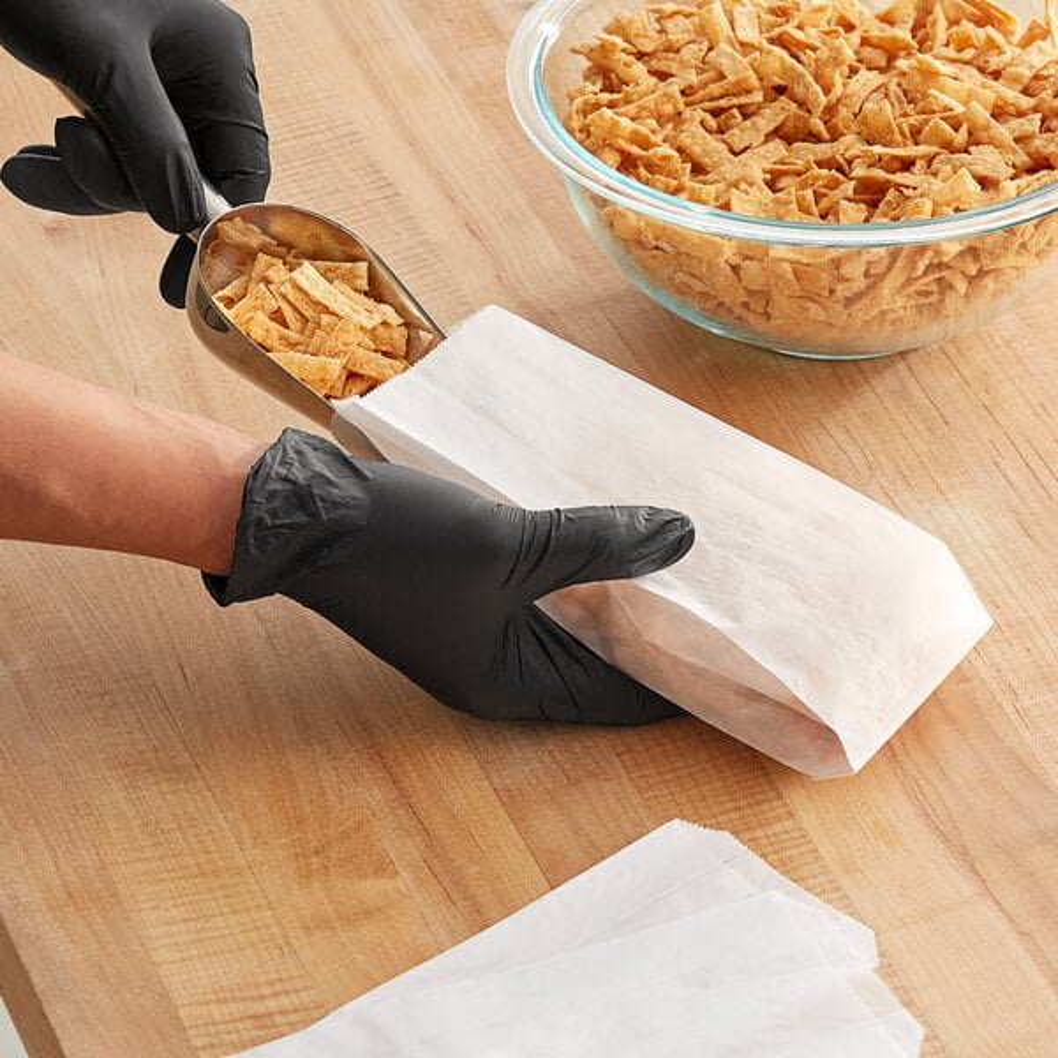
Q: Actual length of the open paper bag at pixel x=755, y=566, please. Write numbers in words.
A: Twenty-two centimetres
Q: Width across the stainless steel scoop at pixel x=311, y=245, please. Write numbers in words.
A: Seven centimetres
Q: How much jaw opening does the open paper bag at pixel x=755, y=566 require? Write numbers in words.
A: Nine centimetres
Q: what depth is the stack of paper bags at pixel x=640, y=974 at
Write numbers in words.
A: Eighty-seven centimetres
